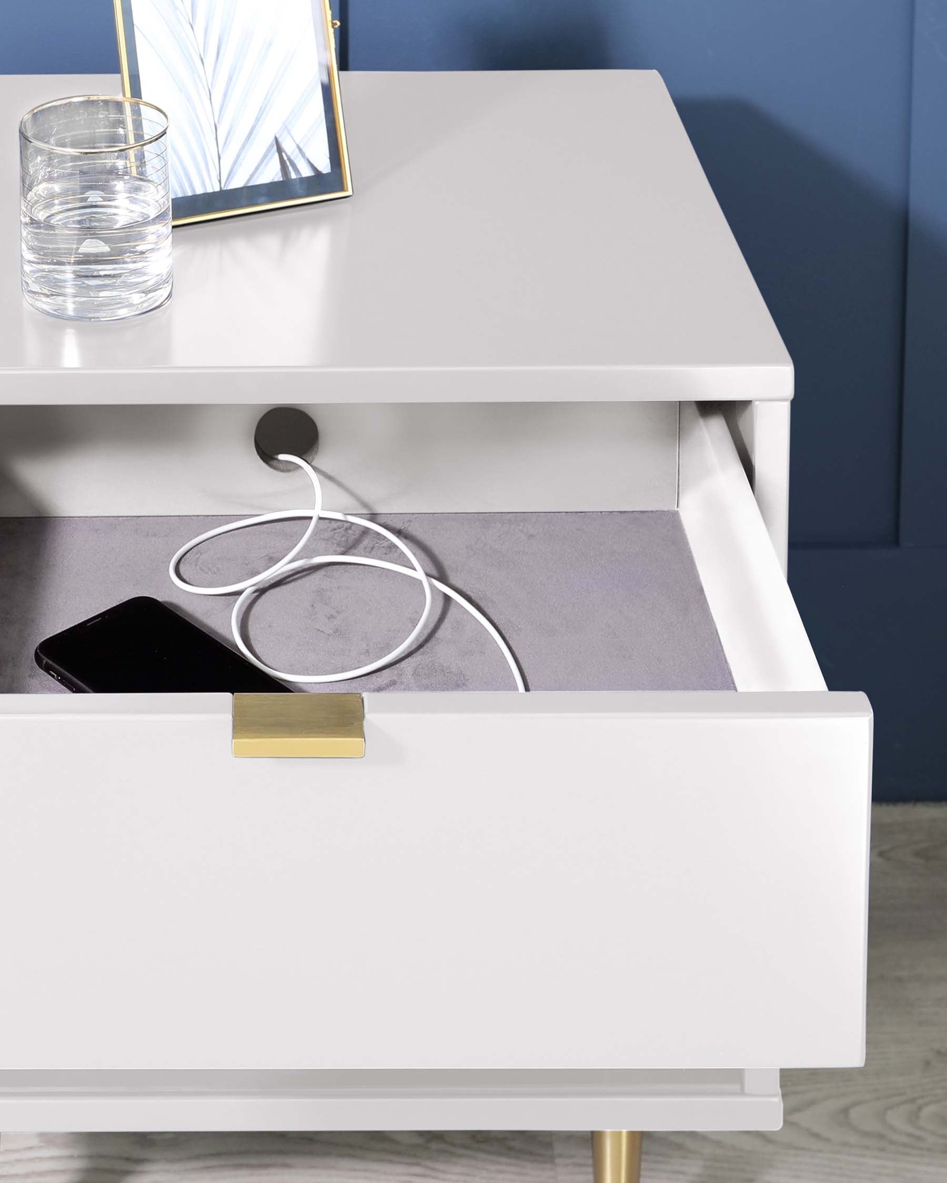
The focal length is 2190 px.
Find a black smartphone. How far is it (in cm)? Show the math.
Location: (145, 654)
Edge pixels: (39, 645), (288, 687)
Size in the image = sqrt((288 - 39)**2 + (687 - 645)**2) = 253 px
True size ~ 12.6 cm
Depth = focal length * true size / size in the image = 2190 * 12.6 / 253 = 109.1 cm
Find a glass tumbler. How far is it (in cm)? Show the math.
Location: (93, 208)
Edge pixels: (93, 95), (96, 319)
Size in the image = sqrt((96 - 93)**2 + (319 - 95)**2) = 224 px
True size ~ 10.8 cm
Depth = focal length * true size / size in the image = 2190 * 10.8 / 224 = 105.6 cm
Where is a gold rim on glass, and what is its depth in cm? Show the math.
Location: (95, 149)
Edge pixels: (20, 129), (167, 122)
Size in the image = sqrt((167 - 20)**2 + (129 - 122)**2) = 147 px
True size ~ 6.9 cm
Depth = focal length * true size / size in the image = 2190 * 6.9 / 147 = 102.8 cm
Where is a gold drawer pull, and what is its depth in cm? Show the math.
Location: (299, 725)
Edge pixels: (233, 724), (363, 725)
Size in the image = sqrt((363 - 233)**2 + (725 - 724)**2) = 130 px
True size ~ 5.4 cm
Depth = focal length * true size / size in the image = 2190 * 5.4 / 130 = 91.0 cm
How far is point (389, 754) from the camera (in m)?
0.913
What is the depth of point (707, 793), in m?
0.920
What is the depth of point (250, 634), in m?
1.139
